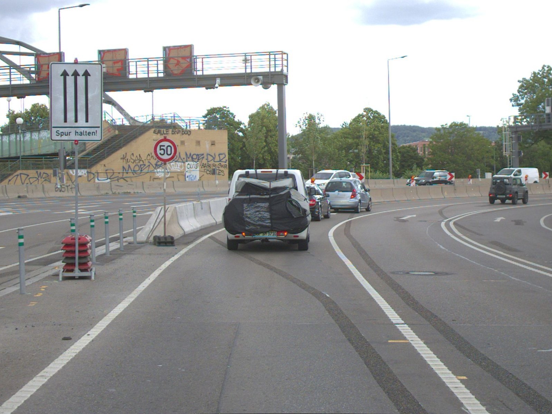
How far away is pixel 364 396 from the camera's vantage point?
8.85m

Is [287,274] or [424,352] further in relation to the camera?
[287,274]

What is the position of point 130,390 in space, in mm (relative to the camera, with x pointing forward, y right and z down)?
(9018, -1105, 1384)

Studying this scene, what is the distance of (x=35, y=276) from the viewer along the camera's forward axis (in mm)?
20398

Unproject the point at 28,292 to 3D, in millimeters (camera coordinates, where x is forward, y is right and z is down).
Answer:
(17843, -3732, 1281)

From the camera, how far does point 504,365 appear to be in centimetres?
1049

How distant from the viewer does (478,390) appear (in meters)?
9.08

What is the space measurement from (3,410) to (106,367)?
208 cm

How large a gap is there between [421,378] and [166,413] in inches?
101

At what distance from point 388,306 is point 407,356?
14.5 ft

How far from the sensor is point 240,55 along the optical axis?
57097 millimetres

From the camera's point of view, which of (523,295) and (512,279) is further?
(512,279)

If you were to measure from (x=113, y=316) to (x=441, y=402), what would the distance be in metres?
6.60

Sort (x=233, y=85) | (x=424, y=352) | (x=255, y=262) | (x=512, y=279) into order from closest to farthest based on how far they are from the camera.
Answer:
(x=424, y=352) < (x=512, y=279) < (x=255, y=262) < (x=233, y=85)

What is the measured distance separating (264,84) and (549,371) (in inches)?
1840

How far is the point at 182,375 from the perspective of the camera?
32.1 ft

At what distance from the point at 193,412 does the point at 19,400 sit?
136 centimetres

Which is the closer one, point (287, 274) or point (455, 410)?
point (455, 410)

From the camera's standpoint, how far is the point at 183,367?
10.2 meters

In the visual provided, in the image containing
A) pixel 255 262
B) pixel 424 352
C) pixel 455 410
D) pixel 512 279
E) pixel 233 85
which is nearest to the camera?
pixel 455 410

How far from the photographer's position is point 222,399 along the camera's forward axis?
876 centimetres

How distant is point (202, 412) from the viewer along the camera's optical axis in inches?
324

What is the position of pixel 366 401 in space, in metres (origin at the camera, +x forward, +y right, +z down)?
(8.68, 0.67, 1.42)
